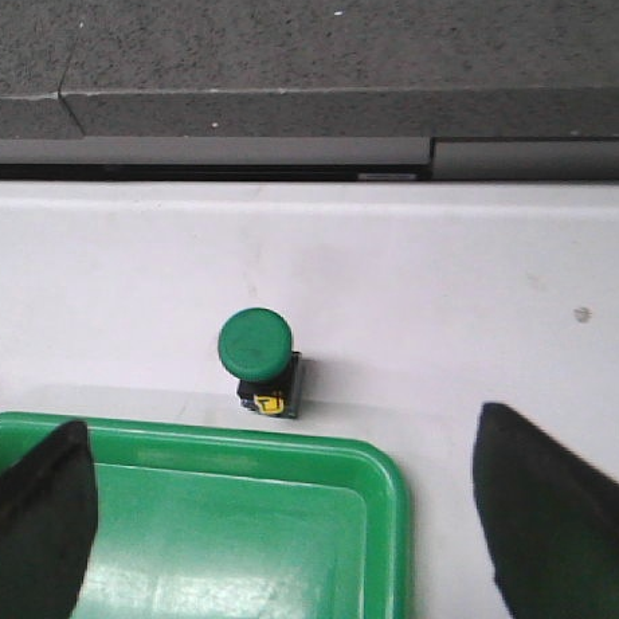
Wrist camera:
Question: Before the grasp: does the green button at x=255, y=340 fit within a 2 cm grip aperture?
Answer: no

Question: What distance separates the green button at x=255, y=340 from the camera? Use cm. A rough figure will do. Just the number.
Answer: 32

